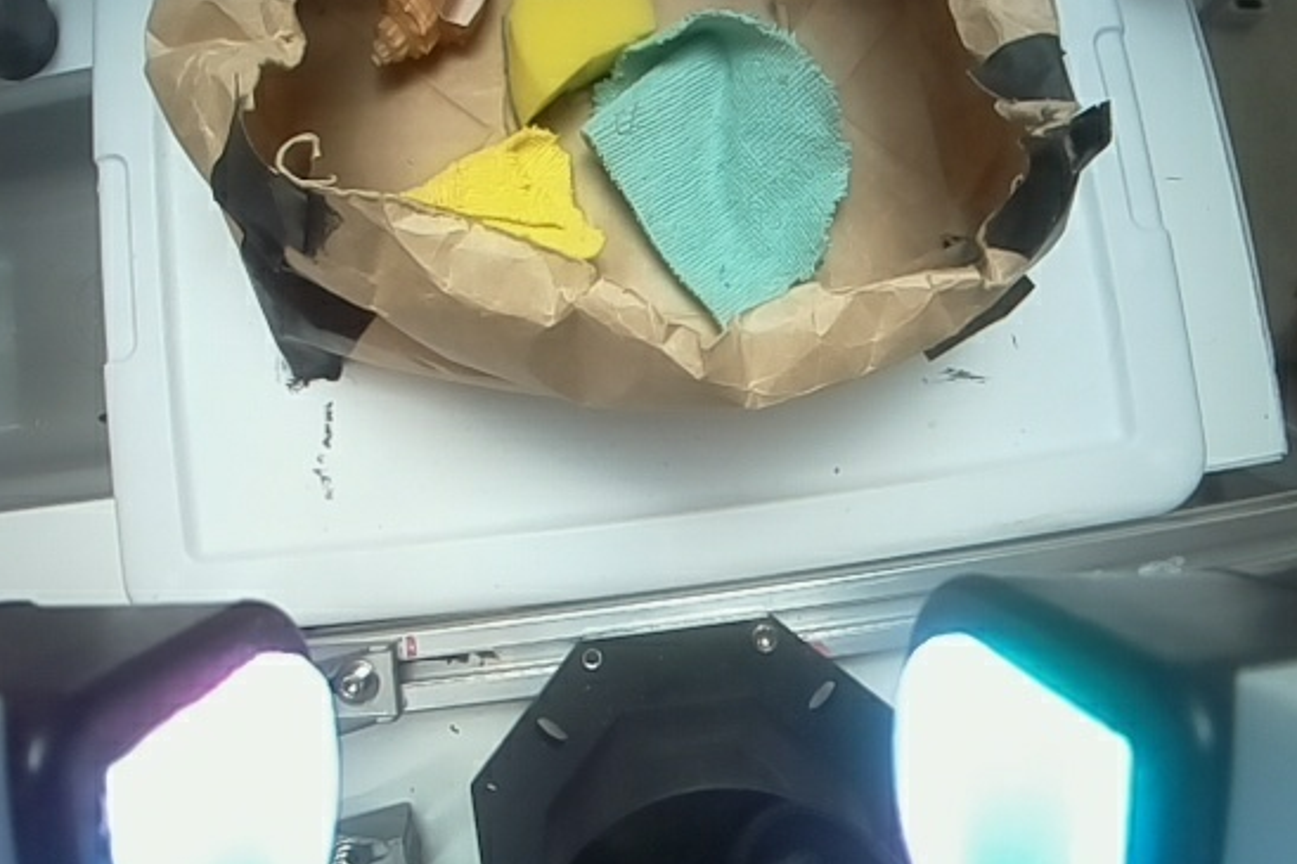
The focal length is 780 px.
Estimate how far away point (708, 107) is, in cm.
28.4
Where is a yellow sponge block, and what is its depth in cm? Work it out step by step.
Position in the image: (571, 24)
Endpoints: (507, 48), (628, 45)
Apparent size = sqrt((628 - 507)^2 + (48 - 45)^2) = 121 px
True size ≈ 4.5 cm
Distance = focal length * true size / apparent size = 780 * 4.5 / 121 = 29.0 cm
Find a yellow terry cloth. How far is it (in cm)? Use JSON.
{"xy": [512, 190], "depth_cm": 29.2}
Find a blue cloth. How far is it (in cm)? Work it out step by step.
Position in the image: (723, 155)
Endpoints: (635, 215), (834, 91)
Apparent size = sqrt((834 - 635)^2 + (215 - 91)^2) = 234 px
True size ≈ 8.4 cm
Distance = focal length * true size / apparent size = 780 * 8.4 / 234 = 28.0 cm
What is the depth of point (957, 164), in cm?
27.7
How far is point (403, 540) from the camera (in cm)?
28.7
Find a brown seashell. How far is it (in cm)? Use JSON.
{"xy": [436, 3], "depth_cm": 28.6}
